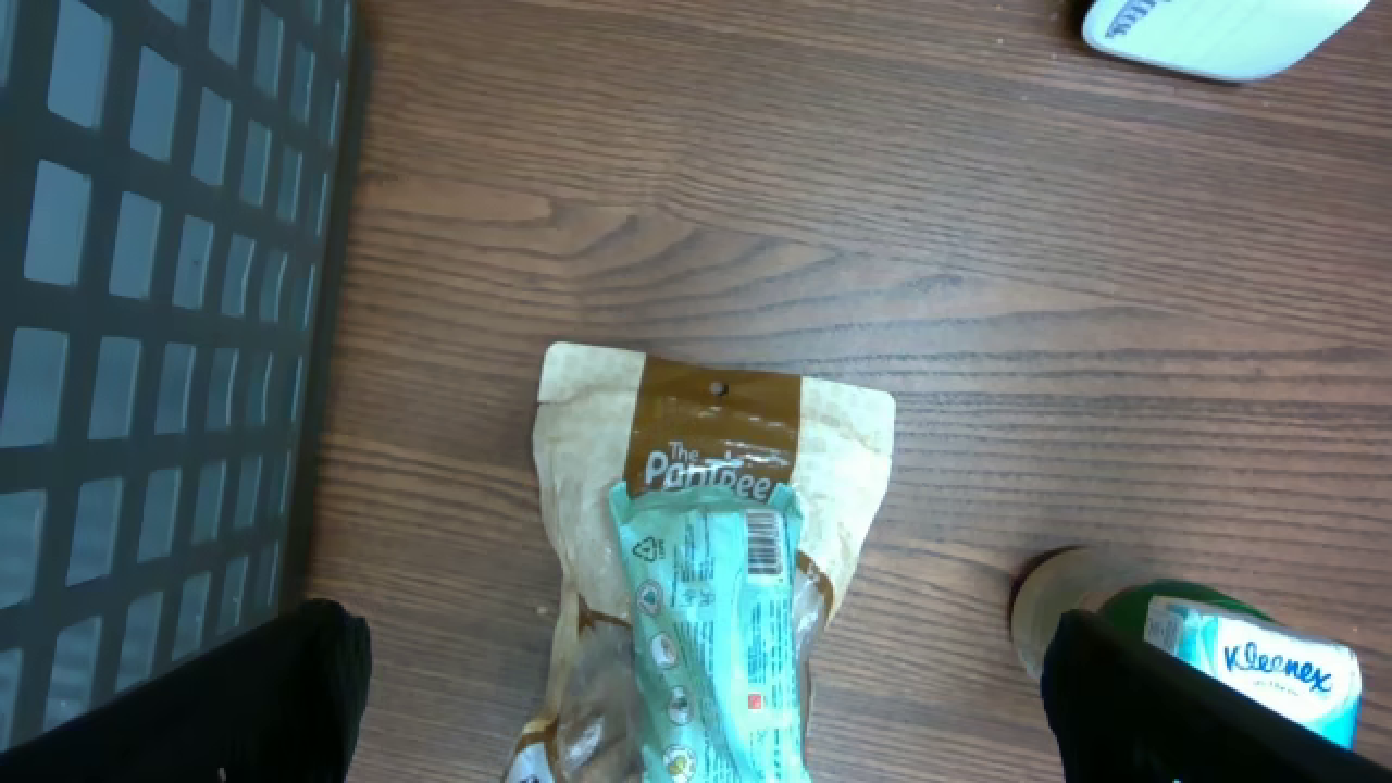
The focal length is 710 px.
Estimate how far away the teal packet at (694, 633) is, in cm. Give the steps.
Physical size ≈ 6.0 cm
Edge pixels: (633, 635), (792, 630)
Apparent size = √((792 − 633)² + (635 − 630)²) = 159 px
Depth = focal length × physical size ÷ apparent size = 710 × 6.0 ÷ 159 = 26.8 cm
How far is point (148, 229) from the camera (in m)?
0.178
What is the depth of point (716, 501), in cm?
27.7
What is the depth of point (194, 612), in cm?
21.8
